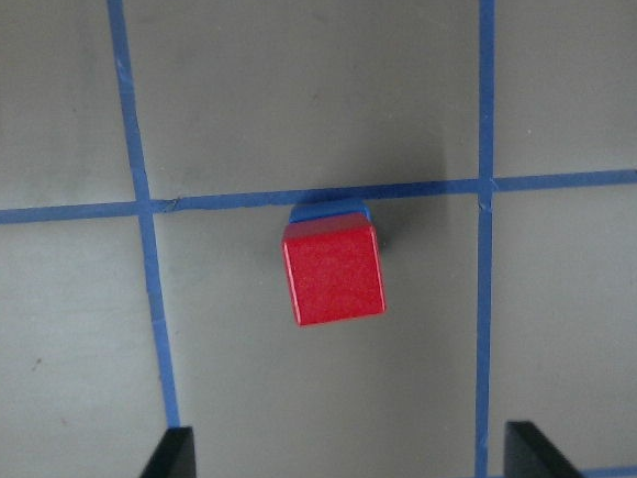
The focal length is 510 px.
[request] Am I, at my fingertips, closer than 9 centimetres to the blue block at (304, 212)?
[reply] No
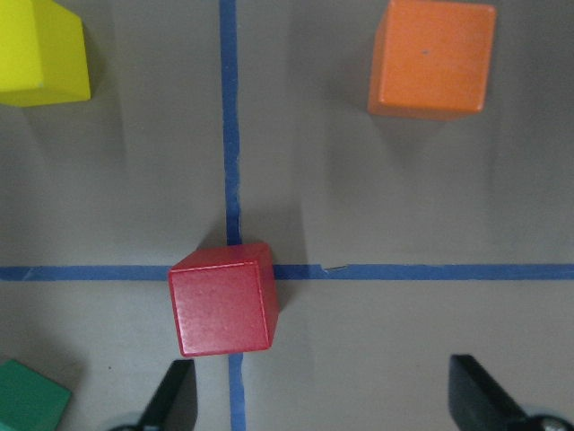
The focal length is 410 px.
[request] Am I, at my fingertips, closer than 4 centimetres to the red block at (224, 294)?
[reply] No
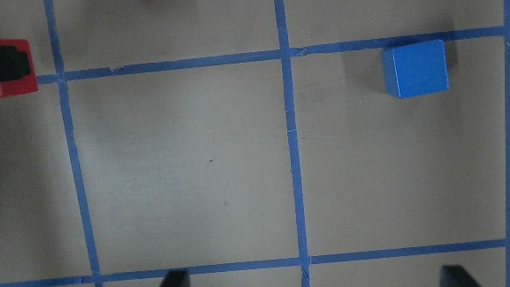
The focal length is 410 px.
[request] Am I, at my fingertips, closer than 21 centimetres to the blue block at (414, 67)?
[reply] No
